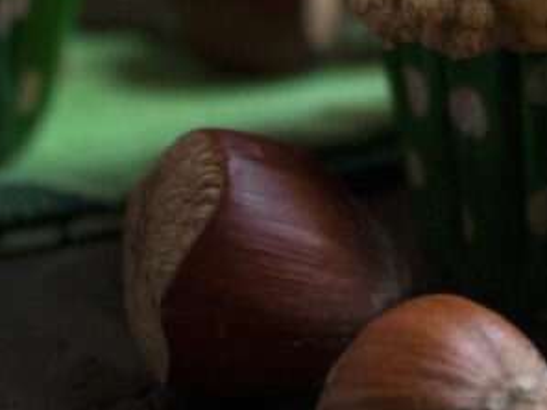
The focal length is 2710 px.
<question>What's the depth to the brown nut @ x=250, y=266?</question>
<answer>186mm</answer>
<question>Of the two, the spot at pixel x=108, y=148 and the spot at pixel x=183, y=250, which is closest to the camera?</question>
<answer>The spot at pixel x=183, y=250</answer>
<question>the depth at the spot at pixel x=241, y=228?</question>
<answer>187mm</answer>
<question>What's the distance from my viewpoint to the spot at pixel x=246, y=207?</question>
<answer>188mm</answer>
<question>How far apart, point to point, are the brown nut @ x=250, y=266 and the spot at pixel x=108, y=148?</question>
<answer>37mm</answer>
<question>Estimate the real-world distance between the spot at pixel x=183, y=250 and the spot at pixel x=241, y=228.</question>
<answer>4mm</answer>
